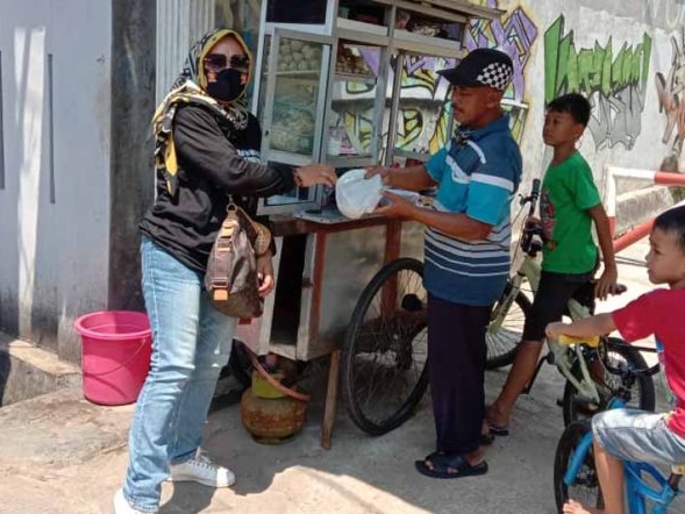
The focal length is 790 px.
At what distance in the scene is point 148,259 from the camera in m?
2.88

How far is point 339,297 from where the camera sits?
3.65m

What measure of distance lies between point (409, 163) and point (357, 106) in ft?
1.72

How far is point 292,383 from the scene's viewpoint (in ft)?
12.3

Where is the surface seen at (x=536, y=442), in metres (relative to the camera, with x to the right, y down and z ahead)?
(0.96, 0.92, 3.94)

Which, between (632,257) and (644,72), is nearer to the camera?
(632,257)

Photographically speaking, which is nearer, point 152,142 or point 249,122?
point 249,122

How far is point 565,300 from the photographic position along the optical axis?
382 cm

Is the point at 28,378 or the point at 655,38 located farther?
the point at 655,38

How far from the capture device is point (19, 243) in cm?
484

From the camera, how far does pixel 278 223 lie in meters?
3.26

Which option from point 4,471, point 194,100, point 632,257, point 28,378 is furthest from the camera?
point 632,257

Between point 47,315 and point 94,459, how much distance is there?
1.55 meters

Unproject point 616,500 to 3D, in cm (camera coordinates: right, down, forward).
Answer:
(92, 82, 268)

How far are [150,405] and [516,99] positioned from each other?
5.29 meters

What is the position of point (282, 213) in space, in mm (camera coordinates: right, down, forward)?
(-258, -186, 3376)

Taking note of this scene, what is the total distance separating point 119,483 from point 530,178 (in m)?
5.46

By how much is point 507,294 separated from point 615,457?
1.64m

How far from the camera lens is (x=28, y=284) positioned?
4843 millimetres

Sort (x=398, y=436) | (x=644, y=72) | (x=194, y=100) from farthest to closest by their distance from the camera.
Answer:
(x=644, y=72), (x=398, y=436), (x=194, y=100)

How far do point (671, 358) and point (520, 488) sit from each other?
1283 mm

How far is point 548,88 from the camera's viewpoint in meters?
7.78

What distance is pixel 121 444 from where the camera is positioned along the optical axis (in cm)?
362
